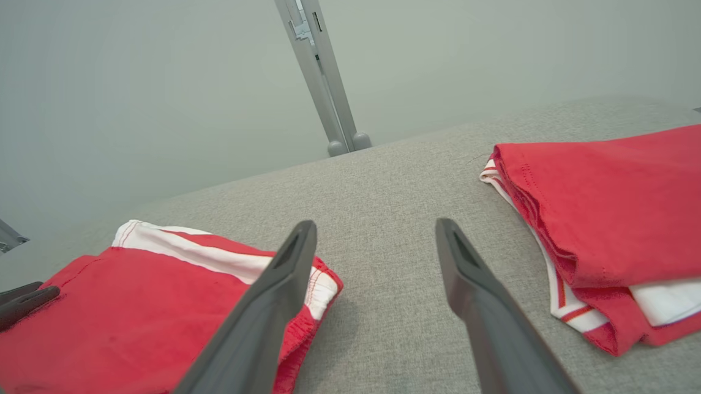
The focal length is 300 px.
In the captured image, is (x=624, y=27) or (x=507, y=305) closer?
(x=507, y=305)

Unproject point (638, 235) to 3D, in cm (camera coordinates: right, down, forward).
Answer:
(16.0, 2.1, 15.5)

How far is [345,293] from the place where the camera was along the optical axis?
0.206 m

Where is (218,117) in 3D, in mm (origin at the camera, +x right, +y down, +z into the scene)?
(-278, -167, 652)

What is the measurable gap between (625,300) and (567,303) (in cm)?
2.6

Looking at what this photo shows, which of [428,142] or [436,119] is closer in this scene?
[428,142]

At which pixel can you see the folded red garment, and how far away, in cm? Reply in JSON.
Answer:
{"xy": [633, 193], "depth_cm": 17.9}

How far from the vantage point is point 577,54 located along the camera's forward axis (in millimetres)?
572

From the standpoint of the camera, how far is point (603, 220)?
0.555ft

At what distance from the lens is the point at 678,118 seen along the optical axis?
27.0cm

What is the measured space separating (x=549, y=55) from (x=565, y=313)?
61.1 cm

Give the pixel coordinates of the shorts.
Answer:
(125, 316)

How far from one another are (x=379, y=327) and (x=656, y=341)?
14.1cm

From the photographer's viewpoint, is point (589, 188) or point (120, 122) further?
point (120, 122)

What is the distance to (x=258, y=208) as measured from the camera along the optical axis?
0.328 m

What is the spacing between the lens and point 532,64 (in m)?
0.587

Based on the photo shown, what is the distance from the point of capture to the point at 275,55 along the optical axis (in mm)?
589

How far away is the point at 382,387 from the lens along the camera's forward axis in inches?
6.16

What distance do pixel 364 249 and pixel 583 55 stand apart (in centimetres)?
65.2
